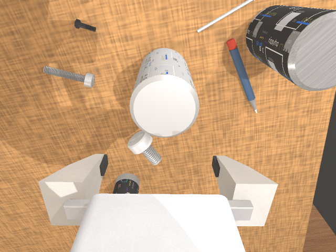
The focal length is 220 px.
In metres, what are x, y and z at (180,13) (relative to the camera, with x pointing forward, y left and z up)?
(0.277, -0.016, 0.140)

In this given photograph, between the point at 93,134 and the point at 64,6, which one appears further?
the point at 93,134

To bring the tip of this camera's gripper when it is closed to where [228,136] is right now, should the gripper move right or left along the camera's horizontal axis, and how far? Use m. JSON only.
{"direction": "right", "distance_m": 0.105}

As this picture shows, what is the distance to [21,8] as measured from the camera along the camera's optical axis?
0.891 ft

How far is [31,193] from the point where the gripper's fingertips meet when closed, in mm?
380

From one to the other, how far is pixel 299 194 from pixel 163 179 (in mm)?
273

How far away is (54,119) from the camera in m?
0.349

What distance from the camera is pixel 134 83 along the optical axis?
32.2 cm

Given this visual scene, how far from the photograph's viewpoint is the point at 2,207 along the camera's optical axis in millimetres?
446

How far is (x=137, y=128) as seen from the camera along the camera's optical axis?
360 millimetres

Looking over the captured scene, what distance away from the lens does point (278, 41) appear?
0.677ft

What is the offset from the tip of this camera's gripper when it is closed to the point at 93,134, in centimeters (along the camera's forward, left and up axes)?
(19.5, 11.5, 1.2)

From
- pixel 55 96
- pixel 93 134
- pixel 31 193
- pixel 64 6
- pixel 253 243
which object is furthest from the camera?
pixel 253 243

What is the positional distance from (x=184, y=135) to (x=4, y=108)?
279mm

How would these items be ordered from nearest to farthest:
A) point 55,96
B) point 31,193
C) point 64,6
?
point 64,6 → point 55,96 → point 31,193

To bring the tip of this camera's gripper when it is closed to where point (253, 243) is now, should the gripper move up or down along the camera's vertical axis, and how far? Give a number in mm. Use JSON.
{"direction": "down", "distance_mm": 250}

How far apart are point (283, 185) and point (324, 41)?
0.324 meters

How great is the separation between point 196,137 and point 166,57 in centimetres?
16.2

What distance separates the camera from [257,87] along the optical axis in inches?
12.92

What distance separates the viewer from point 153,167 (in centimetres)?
40.1

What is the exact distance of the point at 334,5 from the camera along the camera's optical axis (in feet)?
0.905

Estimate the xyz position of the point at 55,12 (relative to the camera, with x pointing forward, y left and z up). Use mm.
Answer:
(274, 138, 139)

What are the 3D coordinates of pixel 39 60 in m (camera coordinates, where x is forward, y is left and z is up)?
(0.303, 0.174, 0.089)

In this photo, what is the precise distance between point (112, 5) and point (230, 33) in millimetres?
151

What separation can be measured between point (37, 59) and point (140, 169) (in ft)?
0.763

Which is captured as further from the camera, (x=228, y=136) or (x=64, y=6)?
(x=228, y=136)
